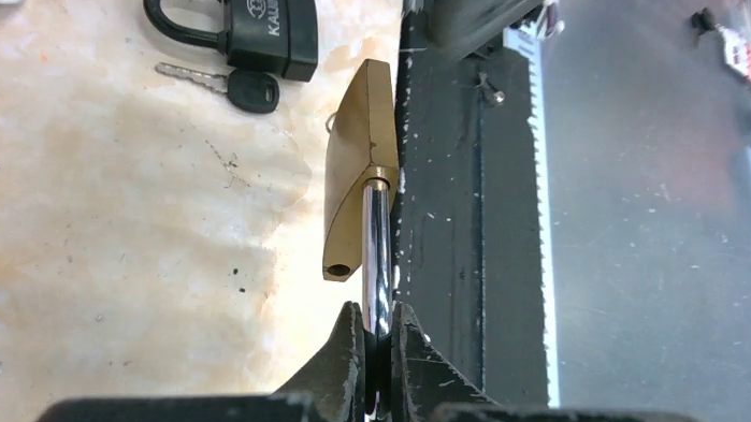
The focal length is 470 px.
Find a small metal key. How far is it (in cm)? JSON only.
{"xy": [248, 88], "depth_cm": 25.6}
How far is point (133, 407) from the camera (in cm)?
3.4
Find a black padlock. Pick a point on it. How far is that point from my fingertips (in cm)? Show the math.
Where the fingertips would meet: at (381, 316), depth ~ 14.9 cm
Black padlock: at (264, 41), depth ~ 24.6 cm
Forward = object depth - fingertip depth = 24.6 - 14.9 = 9.7 cm
Right of the fingertips ~ -6.2 cm
Down from the fingertips ~ -13.3 cm
Distance = sqrt(forward**2 + right**2 + down**2) = sqrt(9.7**2 + (-6.2)**2 + (-13.3)**2) = 17.6 cm
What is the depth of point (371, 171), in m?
0.14
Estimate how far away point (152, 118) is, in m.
0.23
